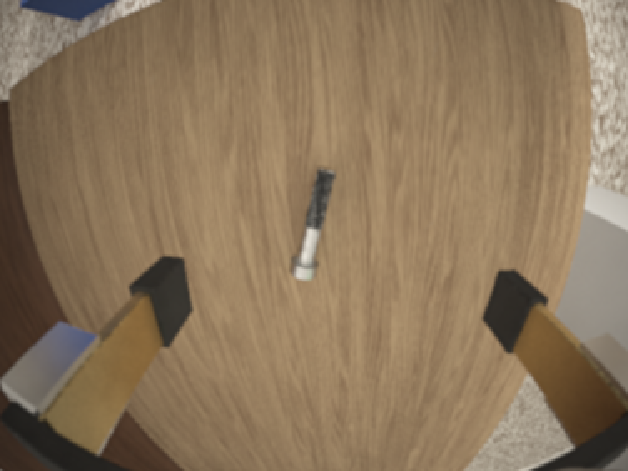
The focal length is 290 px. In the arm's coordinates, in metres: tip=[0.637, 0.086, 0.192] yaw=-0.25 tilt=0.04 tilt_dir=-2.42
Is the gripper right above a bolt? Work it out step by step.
Bolt: pixel (313, 226)
Where the gripper would land: (337, 190)
Offset right in the image ≈ -0.017 m
Offset up in the image ≈ -0.025 m
Image right, in the arm's axes = (cos(yaw), sin(yaw)) = (cos(-0.25), sin(-0.25)) = (0.969, -0.247)
Image up, in the arm's axes = (-sin(yaw), cos(yaw)) = (0.247, 0.969)
Move = offset right × image right + offset up × image up = -0.017 × (0.969, -0.247) + (-0.025) × (0.247, 0.969) = (-0.023, -0.020) m
New position = tip + move = (0.637, 0.086) + (-0.023, -0.020) = (0.614, 0.066) m
Distance to move = √((-0.023)² + (-0.020)²) = 0.030 m
Lined up (within 0.02 m)? 0.030 ≥ 0.02, so no
